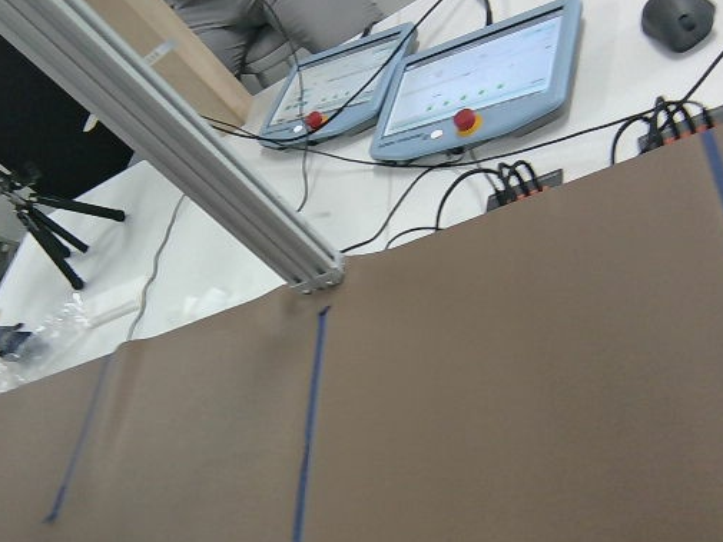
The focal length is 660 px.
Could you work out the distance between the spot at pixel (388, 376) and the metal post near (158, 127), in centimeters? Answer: I'd say 31.3 centimeters.
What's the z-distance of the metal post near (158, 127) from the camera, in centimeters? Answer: About 58.1 centimeters.
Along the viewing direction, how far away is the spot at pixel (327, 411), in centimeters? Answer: That's 65.5 centimeters.
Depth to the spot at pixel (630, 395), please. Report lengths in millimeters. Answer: I'd estimate 496 millimeters.
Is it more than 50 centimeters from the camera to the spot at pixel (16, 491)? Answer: Yes
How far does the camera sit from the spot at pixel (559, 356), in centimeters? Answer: The spot at pixel (559, 356) sits about 54.6 centimeters away.
